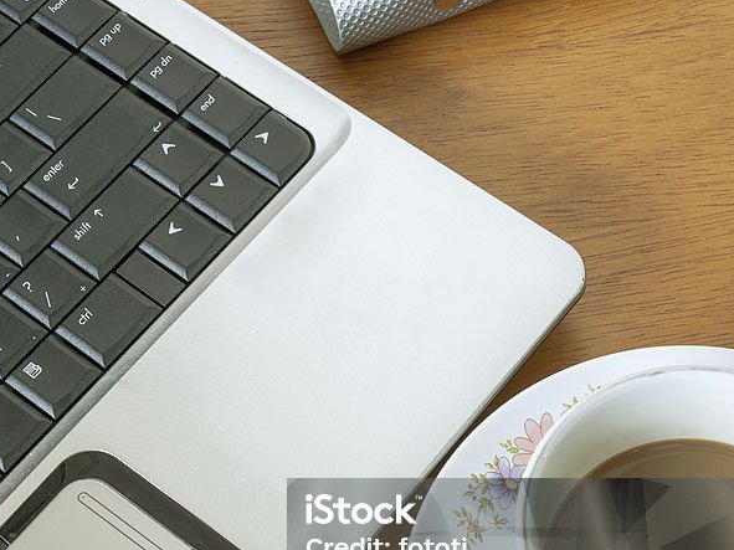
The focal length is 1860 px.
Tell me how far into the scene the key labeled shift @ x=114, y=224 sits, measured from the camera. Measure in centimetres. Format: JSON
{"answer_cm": 55.9}
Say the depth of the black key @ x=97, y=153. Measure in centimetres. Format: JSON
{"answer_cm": 57.0}
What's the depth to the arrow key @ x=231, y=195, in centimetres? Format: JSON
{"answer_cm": 56.5}
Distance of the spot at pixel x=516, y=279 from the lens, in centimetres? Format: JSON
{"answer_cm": 56.0}
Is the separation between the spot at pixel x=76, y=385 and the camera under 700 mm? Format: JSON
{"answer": true}
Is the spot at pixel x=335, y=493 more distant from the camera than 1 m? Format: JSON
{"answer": false}
